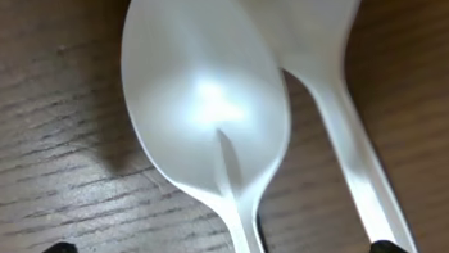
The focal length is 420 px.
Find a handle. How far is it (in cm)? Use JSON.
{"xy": [384, 224], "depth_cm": 12.6}
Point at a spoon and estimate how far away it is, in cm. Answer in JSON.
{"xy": [204, 89], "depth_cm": 9.9}
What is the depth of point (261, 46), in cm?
9.5
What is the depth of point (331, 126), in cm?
11.3
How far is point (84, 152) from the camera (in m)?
0.11
